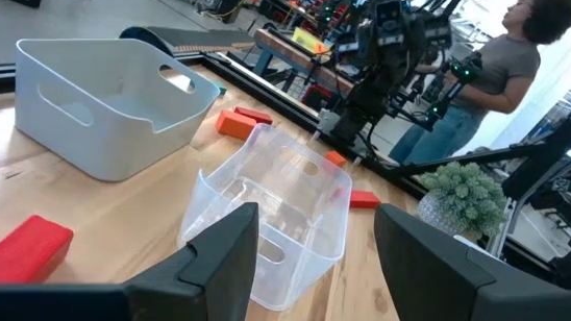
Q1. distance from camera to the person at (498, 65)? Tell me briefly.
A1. Around 155.5 cm.

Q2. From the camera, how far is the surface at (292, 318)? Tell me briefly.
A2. Looks like 30.7 cm.

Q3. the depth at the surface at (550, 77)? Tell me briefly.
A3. About 328.1 cm.

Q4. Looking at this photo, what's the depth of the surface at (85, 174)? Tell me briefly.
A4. It's 32.5 cm away.

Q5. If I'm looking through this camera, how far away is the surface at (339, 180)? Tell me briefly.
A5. Approximately 43.6 cm.

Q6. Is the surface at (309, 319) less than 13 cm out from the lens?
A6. No.

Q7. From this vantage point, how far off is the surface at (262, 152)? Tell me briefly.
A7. The camera is 45.1 cm from the surface at (262, 152).

